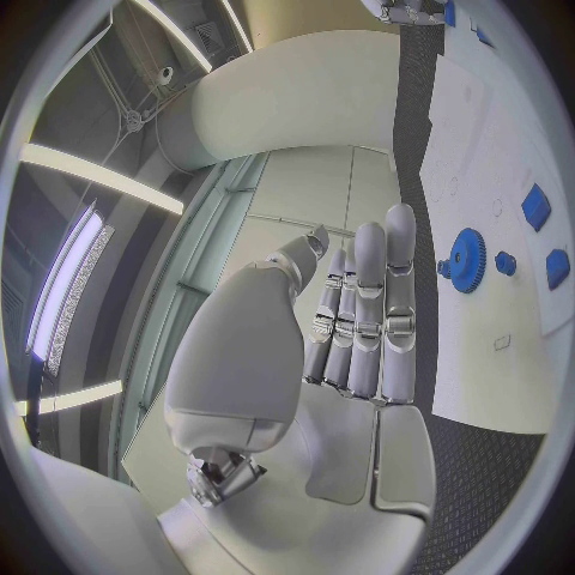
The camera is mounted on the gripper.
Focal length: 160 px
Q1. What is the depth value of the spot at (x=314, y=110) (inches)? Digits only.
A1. 37.3

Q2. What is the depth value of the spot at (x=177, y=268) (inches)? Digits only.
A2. 59.4

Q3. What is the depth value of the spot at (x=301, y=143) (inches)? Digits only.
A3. 49.6

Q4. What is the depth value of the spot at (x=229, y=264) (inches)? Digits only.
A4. 51.8

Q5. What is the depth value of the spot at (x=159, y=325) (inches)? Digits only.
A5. 52.5

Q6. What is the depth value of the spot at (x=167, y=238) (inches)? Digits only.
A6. 51.4

